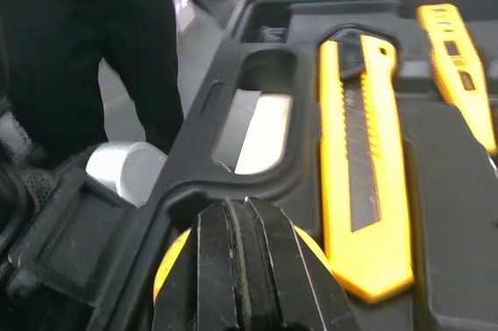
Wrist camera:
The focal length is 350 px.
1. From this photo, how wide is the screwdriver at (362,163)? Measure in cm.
about 2.8 cm
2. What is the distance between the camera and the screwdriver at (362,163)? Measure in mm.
about 124 mm
